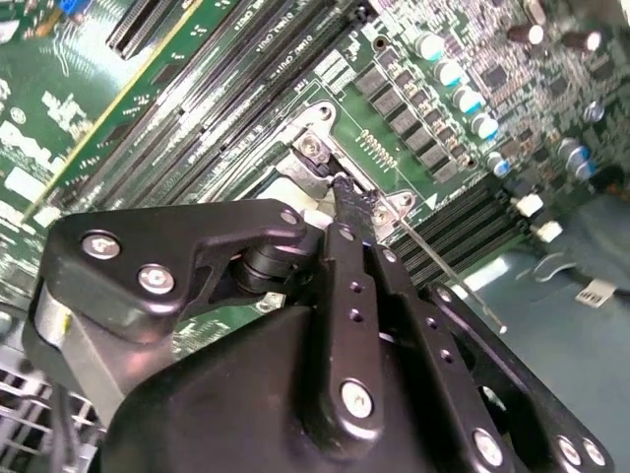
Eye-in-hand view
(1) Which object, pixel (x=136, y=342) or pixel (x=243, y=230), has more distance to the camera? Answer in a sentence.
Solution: That would be pixel (x=243, y=230).
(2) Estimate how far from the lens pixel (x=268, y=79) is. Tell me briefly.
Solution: Around 14.7 cm.
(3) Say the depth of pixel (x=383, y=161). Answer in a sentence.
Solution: It's roughly 16.9 cm from the lens.
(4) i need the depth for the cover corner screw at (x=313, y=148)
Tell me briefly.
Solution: 15.9 cm or so.
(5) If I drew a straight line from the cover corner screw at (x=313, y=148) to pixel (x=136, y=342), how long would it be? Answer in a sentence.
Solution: They're about 11.0 cm apart.
